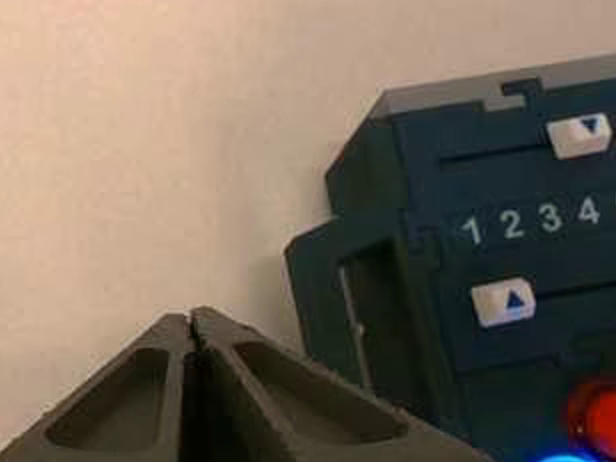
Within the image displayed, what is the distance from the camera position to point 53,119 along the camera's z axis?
40.5cm

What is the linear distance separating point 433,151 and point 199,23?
0.152 meters

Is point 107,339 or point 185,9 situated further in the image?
point 185,9

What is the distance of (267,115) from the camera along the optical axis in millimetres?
426

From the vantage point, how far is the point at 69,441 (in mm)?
88

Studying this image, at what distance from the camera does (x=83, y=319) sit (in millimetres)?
387

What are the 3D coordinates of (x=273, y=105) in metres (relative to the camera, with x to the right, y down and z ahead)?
(-0.018, -0.062, 0.428)

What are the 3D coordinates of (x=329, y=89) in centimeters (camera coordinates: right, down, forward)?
(0.9, -7.0, 43.6)

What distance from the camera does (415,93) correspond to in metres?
0.347

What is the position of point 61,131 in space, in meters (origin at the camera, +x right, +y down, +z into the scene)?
(-0.119, -0.048, 0.404)

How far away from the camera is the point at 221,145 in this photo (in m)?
0.418

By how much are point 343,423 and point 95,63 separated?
1.155 ft

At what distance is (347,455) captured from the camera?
0.088 m

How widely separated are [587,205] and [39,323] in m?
0.232

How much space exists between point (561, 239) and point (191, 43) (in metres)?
0.196

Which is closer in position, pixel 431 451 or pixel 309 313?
pixel 431 451

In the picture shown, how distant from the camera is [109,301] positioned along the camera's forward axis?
1.283ft

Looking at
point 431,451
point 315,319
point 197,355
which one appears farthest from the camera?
point 315,319

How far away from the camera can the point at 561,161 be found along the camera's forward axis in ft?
1.155

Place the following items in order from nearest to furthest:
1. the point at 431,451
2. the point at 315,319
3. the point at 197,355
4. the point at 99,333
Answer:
1. the point at 431,451
2. the point at 197,355
3. the point at 315,319
4. the point at 99,333

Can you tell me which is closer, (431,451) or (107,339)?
(431,451)

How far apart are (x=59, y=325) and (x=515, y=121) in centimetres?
21.1

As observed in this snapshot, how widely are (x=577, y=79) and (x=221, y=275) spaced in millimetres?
170
